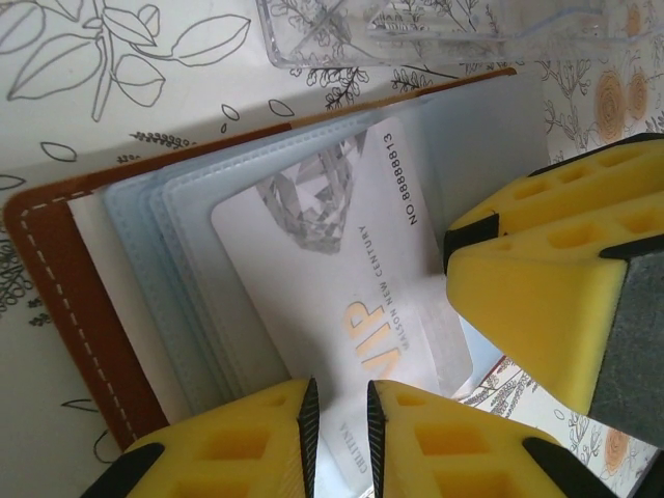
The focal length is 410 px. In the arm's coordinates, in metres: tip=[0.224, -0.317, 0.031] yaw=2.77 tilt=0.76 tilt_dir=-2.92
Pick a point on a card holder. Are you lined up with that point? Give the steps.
Card holder: at (64, 280)
Going straight down, the gripper lands at: (332, 392)
Error right in the image ≈ -0.052 m
Error up in the image ≈ 0.030 m
Image right, in the arm's axes = (cos(yaw), sin(yaw)) = (cos(2.77), sin(2.77)) = (-0.932, 0.363)
Image up, in the arm's axes = (-sin(yaw), cos(yaw)) = (-0.363, -0.932)
Move = error right × image right + error up × image up = -0.052 × (-0.932, 0.363) + 0.030 × (-0.363, -0.932) = (0.038, -0.047) m
Target = tip + move = (0.224, -0.317) + (0.038, -0.047) = (0.262, -0.364) m
Distance to move = √(0.038² + (-0.047)²) = 0.060 m
Lined up (within 0.02 m)? 0.060 ≥ 0.02, so no
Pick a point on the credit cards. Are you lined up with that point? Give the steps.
Credit cards: at (342, 270)
Going straight down, the gripper lands at: (332, 392)
Error right in the image ≈ 0.003 m
Error up in the image ≈ 0.029 m
Image right, in the arm's axes = (cos(yaw), sin(yaw)) = (cos(2.77), sin(2.77)) = (-0.932, 0.363)
Image up, in the arm's axes = (-sin(yaw), cos(yaw)) = (-0.363, -0.932)
Move = error right × image right + error up × image up = 0.003 × (-0.932, 0.363) + 0.029 × (-0.363, -0.932) = (-0.013, -0.026) m
Target = tip + move = (0.224, -0.317) + (-0.013, -0.026) = (0.211, -0.343) m
Distance to move = √((-0.013)² + (-0.026)²) = 0.029 m
Lined up (within 0.02 m)? 0.029 ≥ 0.02, so no
